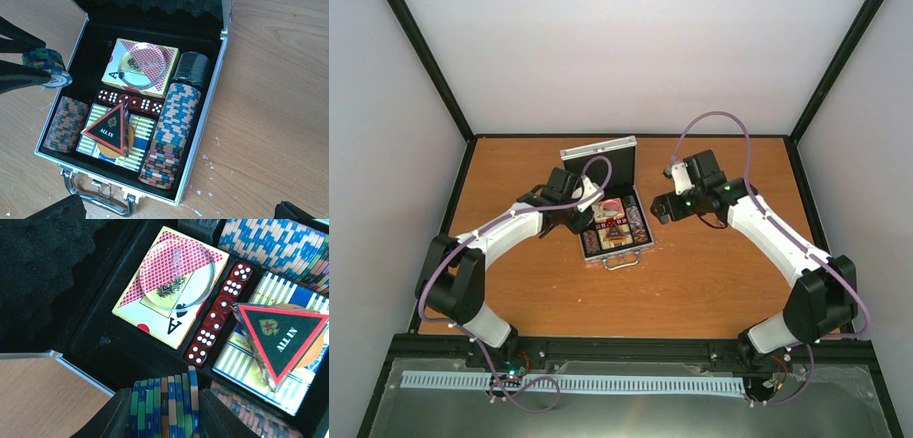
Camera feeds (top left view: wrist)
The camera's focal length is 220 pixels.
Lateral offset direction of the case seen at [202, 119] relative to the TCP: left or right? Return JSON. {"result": "right"}
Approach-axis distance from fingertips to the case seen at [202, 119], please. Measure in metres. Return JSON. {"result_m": 0.157}
